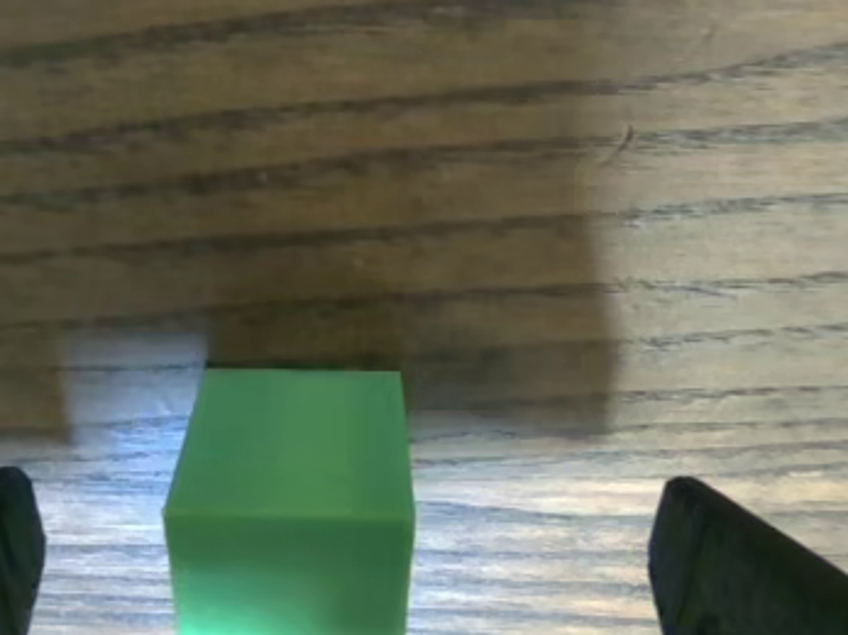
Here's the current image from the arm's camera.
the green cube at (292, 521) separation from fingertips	17 mm
